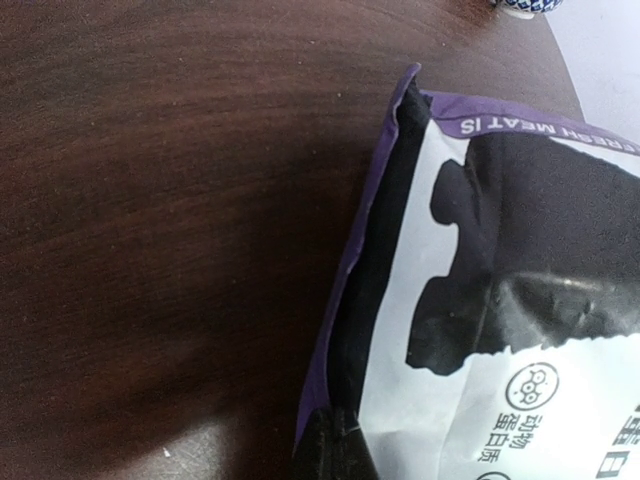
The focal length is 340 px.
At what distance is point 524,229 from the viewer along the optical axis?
0.272ft

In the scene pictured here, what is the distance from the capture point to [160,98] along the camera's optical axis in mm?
105

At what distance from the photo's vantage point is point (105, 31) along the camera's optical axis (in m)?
0.091

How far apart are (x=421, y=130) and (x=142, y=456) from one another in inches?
5.83

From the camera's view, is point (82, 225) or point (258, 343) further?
point (258, 343)

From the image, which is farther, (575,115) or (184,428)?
(575,115)

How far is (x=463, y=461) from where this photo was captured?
0.083m

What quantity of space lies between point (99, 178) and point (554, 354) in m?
0.148

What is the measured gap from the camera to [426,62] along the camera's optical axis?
0.196m

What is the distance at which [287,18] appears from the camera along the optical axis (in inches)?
5.42

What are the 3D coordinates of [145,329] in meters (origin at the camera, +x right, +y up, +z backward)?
(-0.061, -0.027, -0.099)

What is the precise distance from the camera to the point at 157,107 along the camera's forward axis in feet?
0.343

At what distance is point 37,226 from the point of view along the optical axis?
0.264ft

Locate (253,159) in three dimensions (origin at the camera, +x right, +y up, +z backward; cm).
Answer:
(-2.9, 3.5, -12.6)

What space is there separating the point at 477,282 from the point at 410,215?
27 mm

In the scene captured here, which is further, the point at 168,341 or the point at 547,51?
the point at 547,51

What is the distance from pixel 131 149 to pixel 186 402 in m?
0.091

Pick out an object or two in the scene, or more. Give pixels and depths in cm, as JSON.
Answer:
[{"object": "bag", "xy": [499, 301], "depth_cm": 8.0}]
